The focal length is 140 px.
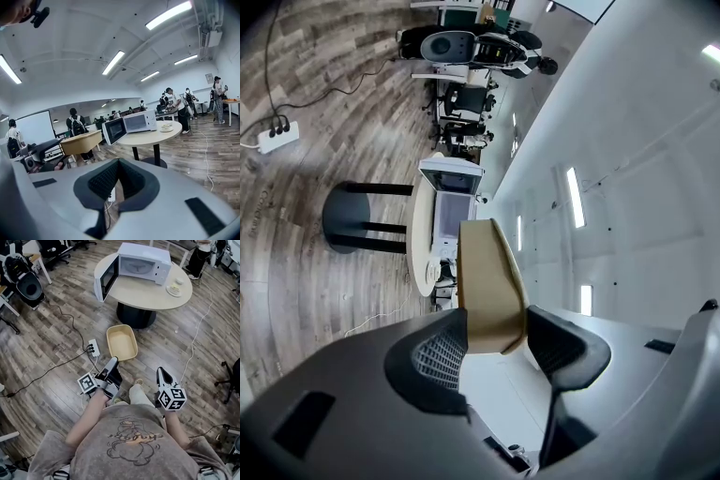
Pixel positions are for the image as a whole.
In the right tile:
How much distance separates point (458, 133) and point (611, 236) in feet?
12.392

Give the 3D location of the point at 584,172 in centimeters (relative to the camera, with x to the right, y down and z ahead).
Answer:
(243.8, -163.3, 261.8)

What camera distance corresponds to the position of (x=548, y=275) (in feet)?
12.158

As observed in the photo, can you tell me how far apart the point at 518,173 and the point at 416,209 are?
4.285m

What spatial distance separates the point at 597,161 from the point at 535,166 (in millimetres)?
1766

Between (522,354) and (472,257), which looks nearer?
(472,257)

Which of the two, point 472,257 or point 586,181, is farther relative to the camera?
point 586,181

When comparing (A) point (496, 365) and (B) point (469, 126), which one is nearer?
(B) point (469, 126)

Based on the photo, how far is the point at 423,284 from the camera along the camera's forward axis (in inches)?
29.71

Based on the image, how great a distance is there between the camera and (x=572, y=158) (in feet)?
9.634

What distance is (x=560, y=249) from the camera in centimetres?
327.1

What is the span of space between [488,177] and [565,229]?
349.8cm

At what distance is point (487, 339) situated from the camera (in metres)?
0.101

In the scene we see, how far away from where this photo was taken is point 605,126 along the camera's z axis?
1.841 m

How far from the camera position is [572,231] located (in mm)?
3023

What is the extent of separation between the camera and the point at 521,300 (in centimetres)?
10.5

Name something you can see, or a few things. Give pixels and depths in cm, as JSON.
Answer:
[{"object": "container", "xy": [487, 282], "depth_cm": 11.3}]

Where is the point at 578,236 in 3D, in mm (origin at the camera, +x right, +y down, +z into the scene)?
(2283, -76, 2844)
